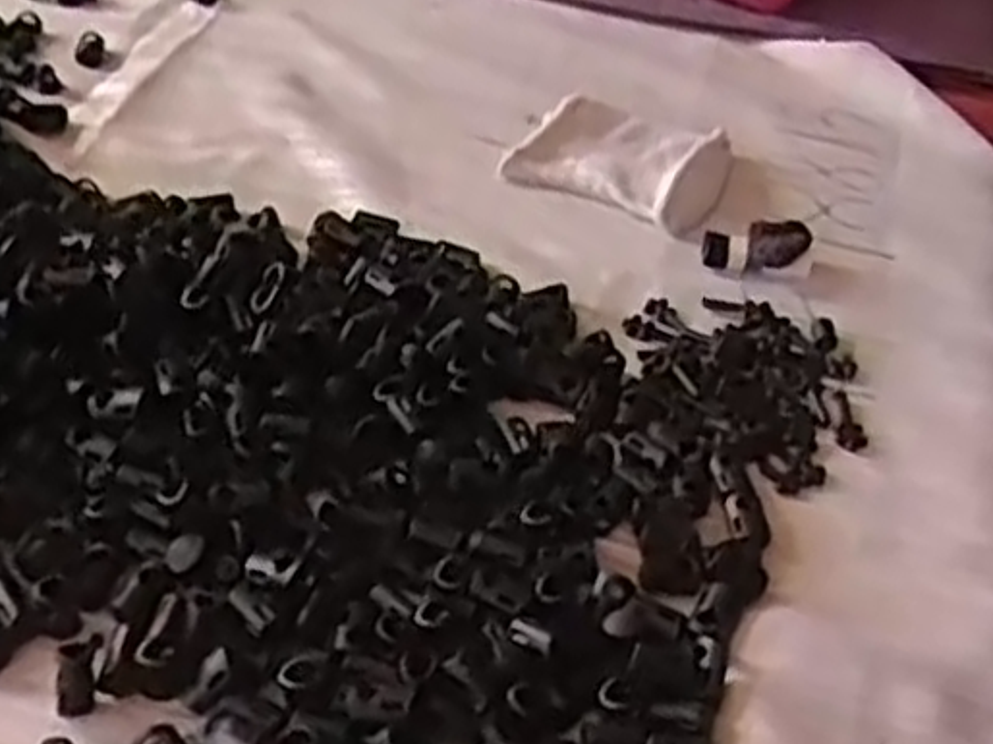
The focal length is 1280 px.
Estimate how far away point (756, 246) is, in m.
0.542
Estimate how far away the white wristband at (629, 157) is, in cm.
59.6
